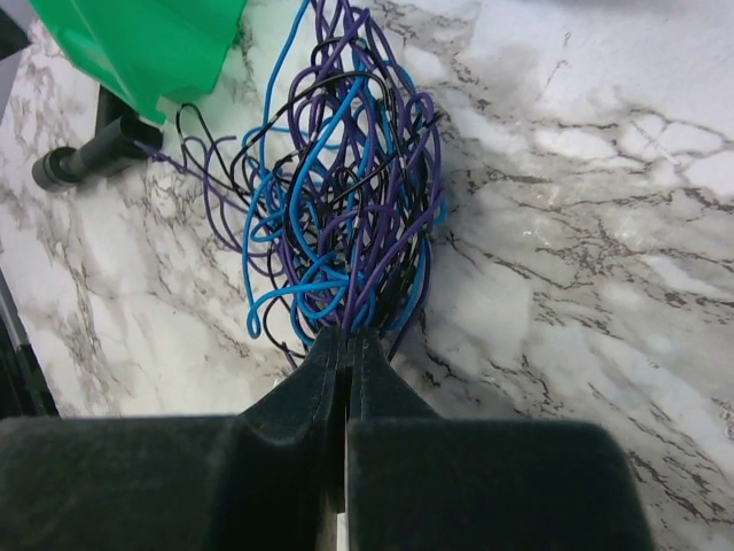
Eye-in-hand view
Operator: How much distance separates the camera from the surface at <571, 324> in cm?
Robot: 13.3 cm.
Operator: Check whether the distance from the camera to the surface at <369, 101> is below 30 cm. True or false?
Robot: True.
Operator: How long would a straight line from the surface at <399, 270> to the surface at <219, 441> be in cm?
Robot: 11.2 cm.
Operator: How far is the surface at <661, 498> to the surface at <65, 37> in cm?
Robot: 36.4 cm.
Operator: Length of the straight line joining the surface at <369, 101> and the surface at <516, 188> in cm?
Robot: 5.4 cm.
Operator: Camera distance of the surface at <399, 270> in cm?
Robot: 14.2 cm.
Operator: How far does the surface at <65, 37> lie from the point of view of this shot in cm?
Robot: 26.9 cm.
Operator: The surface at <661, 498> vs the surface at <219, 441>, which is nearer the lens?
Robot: The surface at <219, 441>.
